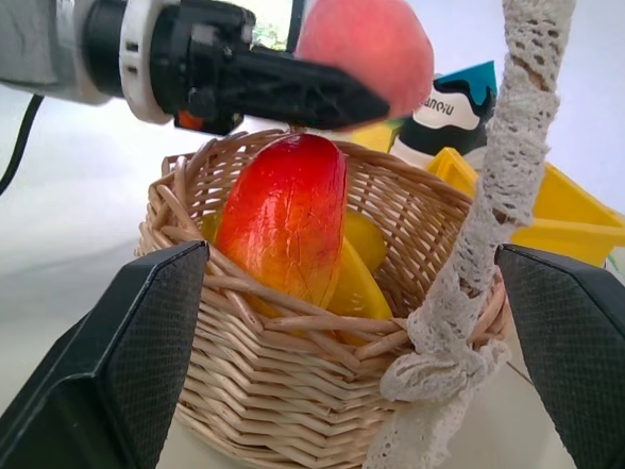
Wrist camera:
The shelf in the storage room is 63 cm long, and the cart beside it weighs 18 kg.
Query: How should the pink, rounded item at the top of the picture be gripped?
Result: Gently, without squeezing hard
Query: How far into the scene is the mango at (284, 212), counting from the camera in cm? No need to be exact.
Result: 18 centimetres
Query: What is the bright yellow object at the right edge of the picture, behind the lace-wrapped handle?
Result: A yellow plastic container
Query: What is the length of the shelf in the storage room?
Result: 63 cm
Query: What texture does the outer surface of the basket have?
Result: It has a woven wicker texture.
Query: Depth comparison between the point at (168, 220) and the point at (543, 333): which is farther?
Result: the point at (168, 220)
